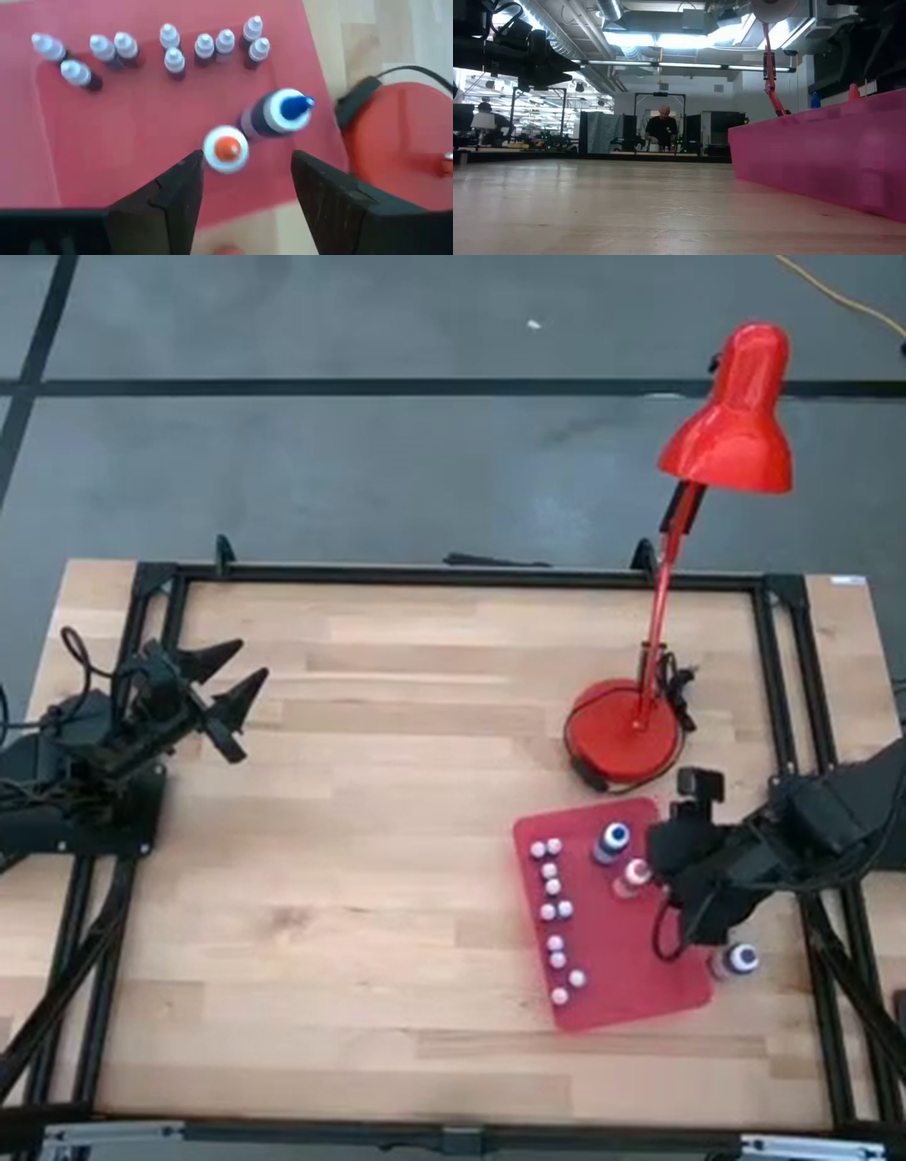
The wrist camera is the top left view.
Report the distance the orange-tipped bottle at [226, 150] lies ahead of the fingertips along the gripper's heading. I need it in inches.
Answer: 1.0 in
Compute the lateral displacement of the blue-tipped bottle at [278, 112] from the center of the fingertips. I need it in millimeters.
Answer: right: 23 mm
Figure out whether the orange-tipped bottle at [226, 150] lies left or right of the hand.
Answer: left
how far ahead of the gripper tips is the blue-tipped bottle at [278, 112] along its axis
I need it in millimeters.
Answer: 44 mm
